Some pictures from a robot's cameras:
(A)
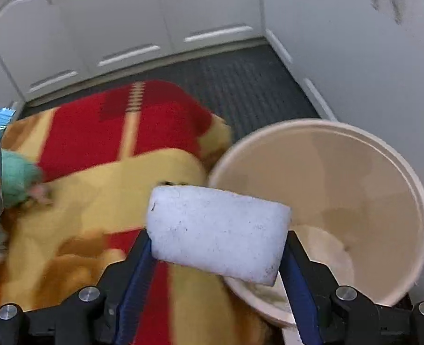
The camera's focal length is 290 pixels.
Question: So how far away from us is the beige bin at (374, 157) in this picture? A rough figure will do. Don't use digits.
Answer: Three hundred forty-one millimetres.

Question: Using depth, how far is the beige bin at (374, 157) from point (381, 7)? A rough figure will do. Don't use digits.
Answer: Three hundred nineteen millimetres.

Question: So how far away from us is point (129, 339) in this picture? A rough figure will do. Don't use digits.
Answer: Seventy-three millimetres.

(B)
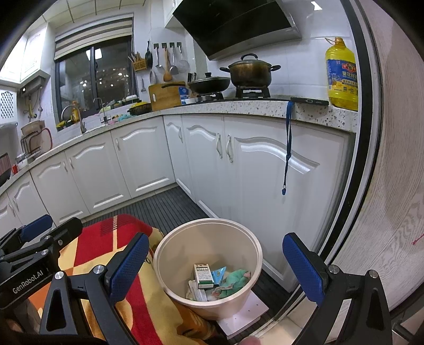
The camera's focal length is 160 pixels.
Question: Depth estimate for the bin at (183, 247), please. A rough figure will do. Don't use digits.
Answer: Four hundred seventy-four millimetres.

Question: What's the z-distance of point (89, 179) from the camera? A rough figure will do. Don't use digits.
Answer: One thousand one hundred fourteen millimetres.

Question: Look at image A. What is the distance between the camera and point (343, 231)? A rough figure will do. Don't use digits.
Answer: Four hundred eighty-three millimetres.

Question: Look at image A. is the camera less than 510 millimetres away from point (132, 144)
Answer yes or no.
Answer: Yes.

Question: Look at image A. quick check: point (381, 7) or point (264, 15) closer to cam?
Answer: Point (381, 7).

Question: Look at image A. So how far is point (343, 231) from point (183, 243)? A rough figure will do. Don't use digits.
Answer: Four hundred sixty-two millimetres.

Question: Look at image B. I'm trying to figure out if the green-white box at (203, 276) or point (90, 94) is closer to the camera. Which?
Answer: The green-white box at (203, 276).

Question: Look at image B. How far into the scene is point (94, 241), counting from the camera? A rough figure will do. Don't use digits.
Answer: Three hundred twenty-six millimetres.

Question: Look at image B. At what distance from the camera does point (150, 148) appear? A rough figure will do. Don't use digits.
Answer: One thousand three hundred nineteen millimetres.

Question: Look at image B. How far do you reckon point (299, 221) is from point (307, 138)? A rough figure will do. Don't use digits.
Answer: Two hundred forty millimetres.

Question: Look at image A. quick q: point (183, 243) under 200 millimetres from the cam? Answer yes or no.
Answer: Yes.

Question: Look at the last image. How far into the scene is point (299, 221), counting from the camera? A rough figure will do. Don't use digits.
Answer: Four hundred twenty-five millimetres.

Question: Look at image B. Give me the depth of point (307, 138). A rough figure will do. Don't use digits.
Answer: Three hundred sixteen millimetres.

